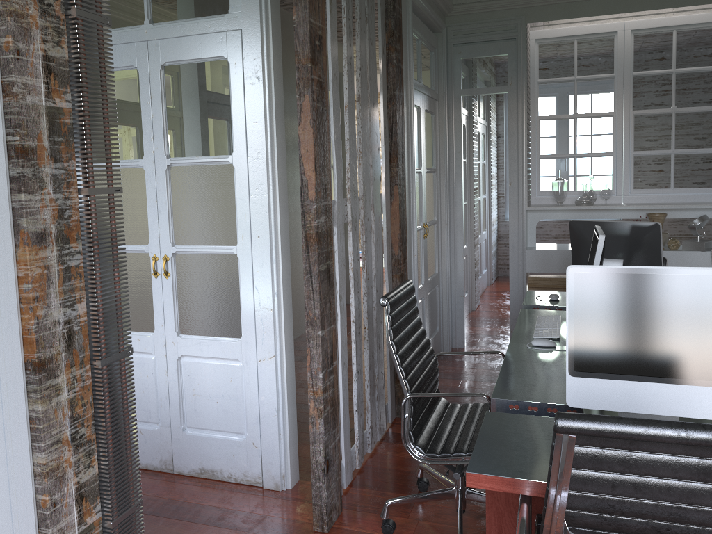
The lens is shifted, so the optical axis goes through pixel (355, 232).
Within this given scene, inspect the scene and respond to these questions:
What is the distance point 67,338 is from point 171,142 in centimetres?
179

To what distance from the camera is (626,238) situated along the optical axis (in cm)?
325

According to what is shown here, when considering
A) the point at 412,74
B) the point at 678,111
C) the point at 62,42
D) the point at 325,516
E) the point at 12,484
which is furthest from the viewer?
the point at 678,111

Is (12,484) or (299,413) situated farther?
(299,413)

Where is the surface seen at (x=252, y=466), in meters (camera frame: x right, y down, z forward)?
(-0.51, 1.14, 3.01)

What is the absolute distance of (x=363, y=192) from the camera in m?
3.19

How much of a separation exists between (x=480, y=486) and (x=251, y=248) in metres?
1.65

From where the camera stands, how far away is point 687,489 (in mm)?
1189

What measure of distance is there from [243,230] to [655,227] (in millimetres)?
2073

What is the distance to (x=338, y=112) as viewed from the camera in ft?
9.33

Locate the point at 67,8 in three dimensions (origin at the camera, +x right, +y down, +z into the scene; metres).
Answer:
(-0.64, -0.50, 1.36)

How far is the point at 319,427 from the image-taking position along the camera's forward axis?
256 centimetres

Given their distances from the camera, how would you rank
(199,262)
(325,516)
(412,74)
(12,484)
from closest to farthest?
(12,484), (325,516), (199,262), (412,74)

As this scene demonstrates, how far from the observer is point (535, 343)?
2.69 metres

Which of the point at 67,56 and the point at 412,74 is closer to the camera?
the point at 67,56

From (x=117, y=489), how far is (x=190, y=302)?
63.4 inches

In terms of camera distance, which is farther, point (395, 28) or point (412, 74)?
point (412, 74)

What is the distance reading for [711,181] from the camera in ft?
16.0

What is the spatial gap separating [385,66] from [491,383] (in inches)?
91.9

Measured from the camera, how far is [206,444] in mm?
3090

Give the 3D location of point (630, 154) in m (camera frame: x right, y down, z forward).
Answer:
(2.24, -0.64, 5.02)

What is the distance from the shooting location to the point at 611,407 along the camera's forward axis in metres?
1.77

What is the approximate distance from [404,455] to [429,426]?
2.72ft
